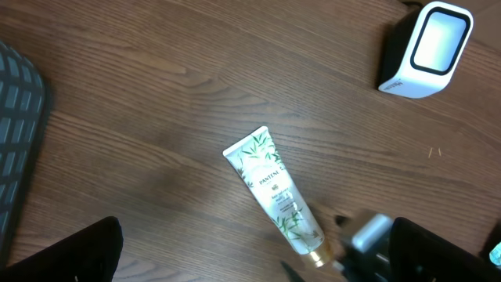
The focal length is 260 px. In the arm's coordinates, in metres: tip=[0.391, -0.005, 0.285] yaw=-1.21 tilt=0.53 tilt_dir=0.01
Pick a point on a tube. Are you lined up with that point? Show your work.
Tube: at (253, 156)
Where the gripper would land: (212, 171)
Offset right in the image ≈ 0.058 m
Offset up in the image ≈ 0.023 m
Image right, in the arm's axes = (cos(yaw), sin(yaw)) = (cos(-1.21), sin(-1.21)) = (0.353, -0.936)
Image up, in the arm's axes = (-sin(yaw), cos(yaw)) = (0.936, 0.353)
Move = offset right * image right + offset up * image up = 0.058 * (0.353, -0.936) + 0.023 * (0.936, 0.353) = (0.042, -0.046) m
New position = tip + move = (0.391, -0.005) + (0.042, -0.046) = (0.433, -0.051) m
Length of the move = sqrt(0.042^2 + (-0.046)^2) = 0.062 m
Lined up (within 0.02 m)? 0.062 >= 0.02, so no
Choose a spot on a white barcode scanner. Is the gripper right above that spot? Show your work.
White barcode scanner: at (428, 36)
Where the gripper would land: (212, 171)
Offset right in the image ≈ 0.298 m
Offset up in the image ≈ 0.195 m
Image right, in the arm's axes = (cos(yaw), sin(yaw)) = (cos(-1.21), sin(-1.21)) = (0.353, -0.936)
Image up, in the arm's axes = (-sin(yaw), cos(yaw)) = (0.936, 0.353)
Move = offset right * image right + offset up * image up = 0.298 * (0.353, -0.936) + 0.195 * (0.936, 0.353) = (0.288, -0.210) m
New position = tip + move = (0.391, -0.005) + (0.288, -0.210) = (0.679, -0.215) m
Length of the move = sqrt(0.288^2 + (-0.210)^2) = 0.356 m
Lined up (within 0.02 m)? 0.356 >= 0.02, so no
